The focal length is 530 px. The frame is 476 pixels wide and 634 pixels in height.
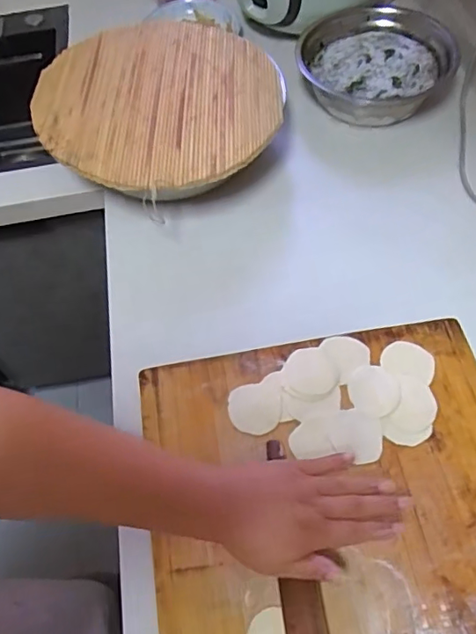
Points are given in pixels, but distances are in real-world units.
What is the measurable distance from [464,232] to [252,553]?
0.456 metres

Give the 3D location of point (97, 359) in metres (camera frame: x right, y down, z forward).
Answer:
(-0.287, 0.080, 1.060)

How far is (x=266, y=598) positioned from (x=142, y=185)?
439mm

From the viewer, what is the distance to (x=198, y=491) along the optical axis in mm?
386

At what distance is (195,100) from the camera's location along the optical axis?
0.669 m

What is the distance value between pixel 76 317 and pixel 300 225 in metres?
0.518

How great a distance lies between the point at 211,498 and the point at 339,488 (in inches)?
4.97

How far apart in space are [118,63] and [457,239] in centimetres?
52.1

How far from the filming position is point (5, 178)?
29.93 inches

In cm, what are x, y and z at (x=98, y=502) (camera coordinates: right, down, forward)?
(-9.8, 12.8, 37.2)

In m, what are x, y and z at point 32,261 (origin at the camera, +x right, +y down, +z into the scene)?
(-0.351, -0.098, 0.881)

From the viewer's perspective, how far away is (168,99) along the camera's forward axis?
67.1cm

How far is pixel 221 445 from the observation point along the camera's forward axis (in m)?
0.529

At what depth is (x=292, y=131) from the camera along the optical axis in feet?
2.596

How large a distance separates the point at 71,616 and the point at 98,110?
0.650 metres

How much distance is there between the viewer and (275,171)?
744 millimetres

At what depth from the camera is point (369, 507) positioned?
454 millimetres

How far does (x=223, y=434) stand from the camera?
0.534 meters
